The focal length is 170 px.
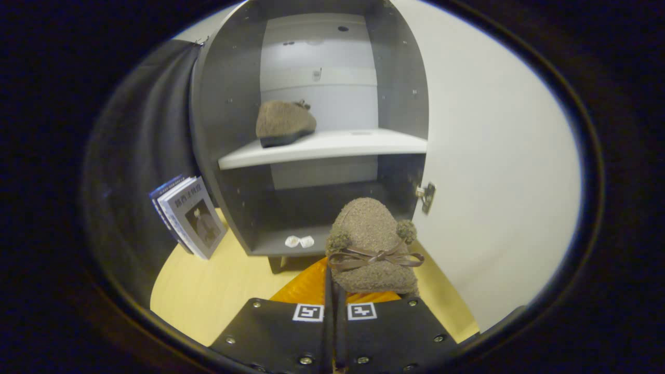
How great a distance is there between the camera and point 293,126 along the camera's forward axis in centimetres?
22.1

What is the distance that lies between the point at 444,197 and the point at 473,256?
0.12m

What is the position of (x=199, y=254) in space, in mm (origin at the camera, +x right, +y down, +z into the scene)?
(-424, 216, 365)

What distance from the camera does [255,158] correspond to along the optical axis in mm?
205

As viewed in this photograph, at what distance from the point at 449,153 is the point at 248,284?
1.762 feet

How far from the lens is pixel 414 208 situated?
330 millimetres

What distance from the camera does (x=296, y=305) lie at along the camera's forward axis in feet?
0.22

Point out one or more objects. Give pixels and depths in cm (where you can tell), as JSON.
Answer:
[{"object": "brown fuzzy shoe", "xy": [371, 244]}, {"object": "pale wooden floor", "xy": [208, 291]}, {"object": "hinge", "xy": [427, 196], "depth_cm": 27.2}, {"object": "orange mat", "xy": [306, 285], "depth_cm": 9.6}, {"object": "grey shoe cabinet", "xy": [228, 171]}]

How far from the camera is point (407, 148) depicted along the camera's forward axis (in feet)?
0.80

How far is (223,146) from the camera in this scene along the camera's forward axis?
0.22m

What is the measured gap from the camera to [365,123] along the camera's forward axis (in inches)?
18.86

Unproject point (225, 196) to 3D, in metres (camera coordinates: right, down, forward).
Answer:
(-0.170, 0.004, 0.220)

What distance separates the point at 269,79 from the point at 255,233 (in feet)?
1.59

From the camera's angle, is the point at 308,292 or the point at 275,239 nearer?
the point at 308,292

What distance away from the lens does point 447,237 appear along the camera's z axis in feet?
0.73

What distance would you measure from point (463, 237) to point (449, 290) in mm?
243

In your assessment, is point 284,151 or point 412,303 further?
point 284,151

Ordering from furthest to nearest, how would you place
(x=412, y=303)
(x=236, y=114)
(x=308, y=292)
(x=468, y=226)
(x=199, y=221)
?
(x=199, y=221) > (x=236, y=114) > (x=468, y=226) > (x=308, y=292) > (x=412, y=303)
